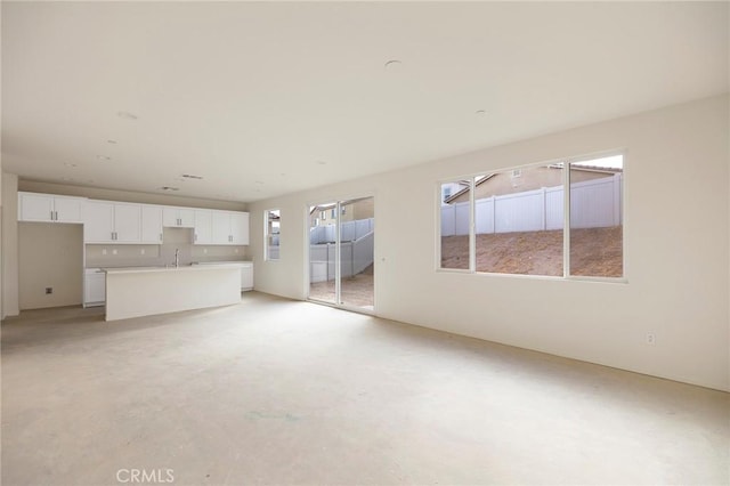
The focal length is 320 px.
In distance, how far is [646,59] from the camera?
2.32 metres

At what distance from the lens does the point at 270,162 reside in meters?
5.10

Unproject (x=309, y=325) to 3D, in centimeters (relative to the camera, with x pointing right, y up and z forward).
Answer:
(-90, -134, 521)

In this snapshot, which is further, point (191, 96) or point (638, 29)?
point (191, 96)

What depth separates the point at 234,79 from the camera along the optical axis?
2.58 m

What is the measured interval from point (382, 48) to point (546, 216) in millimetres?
3074

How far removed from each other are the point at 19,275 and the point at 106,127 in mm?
5236

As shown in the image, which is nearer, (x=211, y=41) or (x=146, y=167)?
(x=211, y=41)

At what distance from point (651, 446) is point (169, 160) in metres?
6.23

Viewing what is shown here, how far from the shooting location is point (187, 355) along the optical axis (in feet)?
12.4

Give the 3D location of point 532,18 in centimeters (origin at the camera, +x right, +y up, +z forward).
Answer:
(99, 133, 190)

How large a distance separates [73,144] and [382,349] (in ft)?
15.7

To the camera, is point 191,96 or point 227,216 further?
point 227,216

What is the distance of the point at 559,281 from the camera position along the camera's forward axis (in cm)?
378

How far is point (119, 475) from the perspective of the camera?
5.97 ft

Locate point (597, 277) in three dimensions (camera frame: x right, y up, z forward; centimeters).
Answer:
(257, -38, 355)

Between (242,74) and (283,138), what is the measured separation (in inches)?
58.7

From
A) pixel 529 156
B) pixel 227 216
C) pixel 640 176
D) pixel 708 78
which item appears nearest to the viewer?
pixel 708 78

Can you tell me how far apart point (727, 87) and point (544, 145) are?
1.49 meters

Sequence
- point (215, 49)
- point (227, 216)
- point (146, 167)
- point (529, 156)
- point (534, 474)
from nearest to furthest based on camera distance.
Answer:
point (534, 474)
point (215, 49)
point (529, 156)
point (146, 167)
point (227, 216)

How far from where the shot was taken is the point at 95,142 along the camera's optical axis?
4078 mm

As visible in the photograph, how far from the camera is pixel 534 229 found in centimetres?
422

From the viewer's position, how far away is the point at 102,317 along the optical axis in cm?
577
